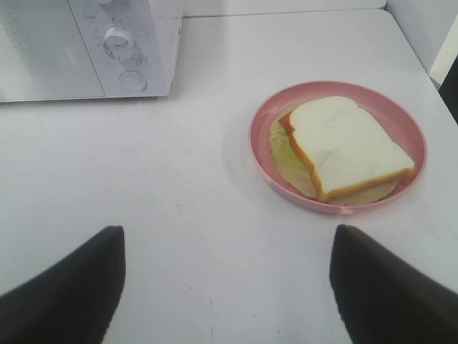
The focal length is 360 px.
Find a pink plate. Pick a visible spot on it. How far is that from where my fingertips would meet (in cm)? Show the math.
Where the fingertips would meet: pixel (229, 251), depth ~ 12.0 cm
Pink plate: pixel (401, 127), depth ~ 45.3 cm
Forward = object depth - fingertip depth = 45.3 - 12.0 = 33.3 cm
Right of the fingertips ~ 21.7 cm
Down from the fingertips ~ -7.0 cm
Distance = sqrt(forward**2 + right**2 + down**2) = sqrt(33.3**2 + 21.7**2 + (-7.0)**2) = 40.4 cm
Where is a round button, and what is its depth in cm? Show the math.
Position in the image: (132, 80)
Edges: (119, 80), (145, 80)
Size in the image = 145 - 119 = 26 px
Actual size ~ 3.5 cm
Distance = focal length * actual size / size in the image = 360 * 3.5 / 26 = 48.5 cm
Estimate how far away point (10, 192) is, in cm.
44.3
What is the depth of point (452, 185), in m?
0.42
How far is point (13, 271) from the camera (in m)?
0.38
